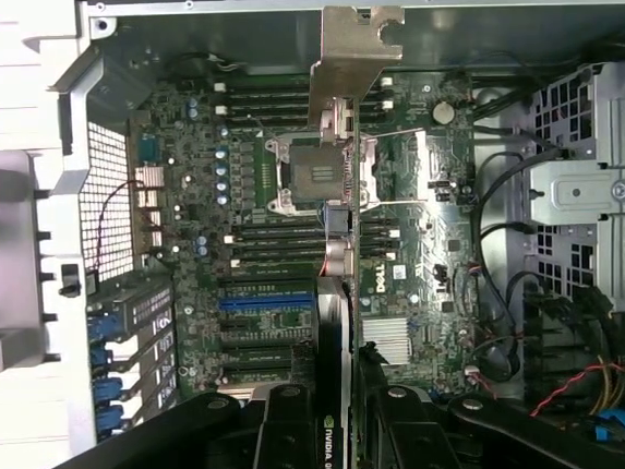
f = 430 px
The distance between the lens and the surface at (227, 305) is 40 cm.
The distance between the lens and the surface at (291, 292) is 40 cm.
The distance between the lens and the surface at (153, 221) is 38 cm.
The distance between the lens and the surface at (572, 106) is 35 cm.
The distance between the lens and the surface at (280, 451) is 8 cm.
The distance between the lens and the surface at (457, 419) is 10 cm.
